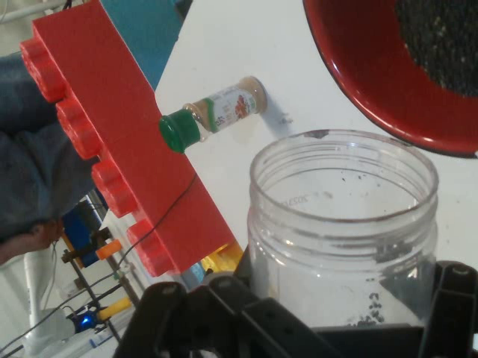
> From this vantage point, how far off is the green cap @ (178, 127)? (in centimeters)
39
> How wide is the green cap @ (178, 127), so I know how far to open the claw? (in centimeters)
3
